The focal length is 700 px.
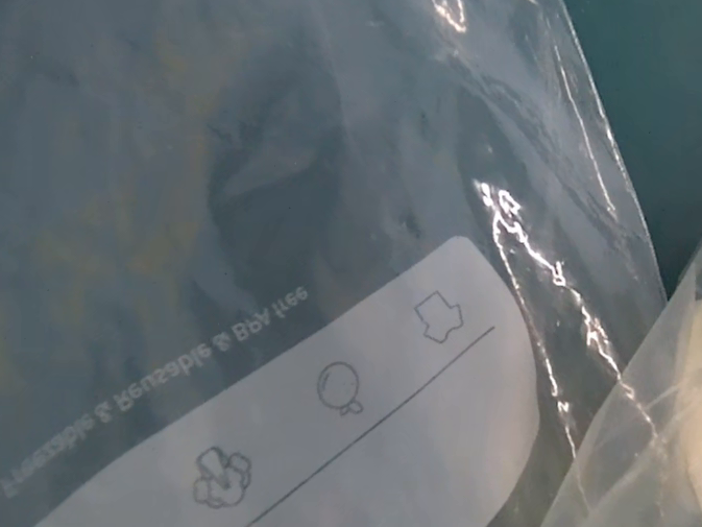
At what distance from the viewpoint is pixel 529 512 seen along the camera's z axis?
0.152 m

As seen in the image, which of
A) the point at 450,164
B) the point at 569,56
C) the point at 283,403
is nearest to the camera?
the point at 283,403

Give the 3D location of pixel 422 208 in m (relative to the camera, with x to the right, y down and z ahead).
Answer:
(0.017, -0.011, 0.158)

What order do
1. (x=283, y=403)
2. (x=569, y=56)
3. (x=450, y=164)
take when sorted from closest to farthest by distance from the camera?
(x=283, y=403)
(x=450, y=164)
(x=569, y=56)

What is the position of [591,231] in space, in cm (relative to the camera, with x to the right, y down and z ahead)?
(6.4, -0.8, 17.6)

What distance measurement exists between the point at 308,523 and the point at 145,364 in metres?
0.039

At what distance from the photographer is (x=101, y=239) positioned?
0.133 m

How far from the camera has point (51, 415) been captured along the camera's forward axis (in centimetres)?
12.6

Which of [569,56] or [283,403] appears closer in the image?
[283,403]

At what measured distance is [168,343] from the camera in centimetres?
13.4

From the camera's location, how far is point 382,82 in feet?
0.521

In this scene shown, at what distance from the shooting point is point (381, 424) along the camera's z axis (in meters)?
0.144

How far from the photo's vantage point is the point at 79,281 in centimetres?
13.1

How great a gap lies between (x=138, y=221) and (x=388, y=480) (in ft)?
0.210

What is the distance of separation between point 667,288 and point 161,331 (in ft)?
0.430

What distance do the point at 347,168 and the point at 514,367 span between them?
56mm

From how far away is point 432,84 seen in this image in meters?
0.165

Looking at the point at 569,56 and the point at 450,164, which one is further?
the point at 569,56

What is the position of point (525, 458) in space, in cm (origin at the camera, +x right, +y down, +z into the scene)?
(4.0, 4.2, 15.4)

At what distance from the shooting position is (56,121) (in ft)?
0.437

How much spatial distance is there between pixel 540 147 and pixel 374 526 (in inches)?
3.71
